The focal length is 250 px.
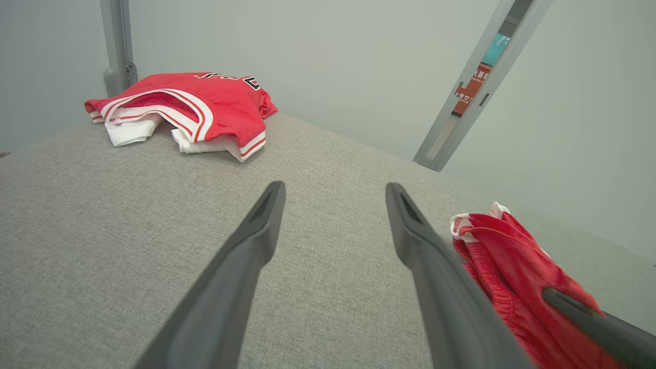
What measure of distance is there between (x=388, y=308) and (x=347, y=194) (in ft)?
0.470

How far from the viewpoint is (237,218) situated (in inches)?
9.80

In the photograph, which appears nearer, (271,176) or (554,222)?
(271,176)

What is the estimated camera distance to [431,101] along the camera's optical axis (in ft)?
2.274

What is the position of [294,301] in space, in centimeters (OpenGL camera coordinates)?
(-2.8, -10.4, -20.3)

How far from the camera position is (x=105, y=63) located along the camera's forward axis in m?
0.663

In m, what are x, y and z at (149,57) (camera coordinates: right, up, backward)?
(-0.575, 0.375, -0.779)

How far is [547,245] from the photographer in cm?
37.0

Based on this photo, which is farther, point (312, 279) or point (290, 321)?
point (312, 279)

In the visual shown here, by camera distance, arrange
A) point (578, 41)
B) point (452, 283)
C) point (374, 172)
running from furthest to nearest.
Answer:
point (578, 41) → point (374, 172) → point (452, 283)

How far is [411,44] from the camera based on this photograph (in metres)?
0.633

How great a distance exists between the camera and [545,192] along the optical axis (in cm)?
75.7

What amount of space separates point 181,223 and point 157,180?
6.7cm

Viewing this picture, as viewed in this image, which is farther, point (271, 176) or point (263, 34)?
point (263, 34)

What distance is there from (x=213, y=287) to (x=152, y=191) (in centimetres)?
23.8

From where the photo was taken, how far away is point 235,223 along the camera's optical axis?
9.63 inches

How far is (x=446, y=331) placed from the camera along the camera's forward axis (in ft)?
0.187

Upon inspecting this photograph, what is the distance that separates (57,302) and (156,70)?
33.48 inches

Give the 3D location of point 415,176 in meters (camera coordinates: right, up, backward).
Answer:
(0.148, -0.003, -0.427)

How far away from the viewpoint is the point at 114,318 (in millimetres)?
165

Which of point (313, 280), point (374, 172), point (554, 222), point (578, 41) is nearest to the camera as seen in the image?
point (313, 280)

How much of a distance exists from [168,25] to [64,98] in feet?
1.113

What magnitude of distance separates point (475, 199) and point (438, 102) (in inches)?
14.48
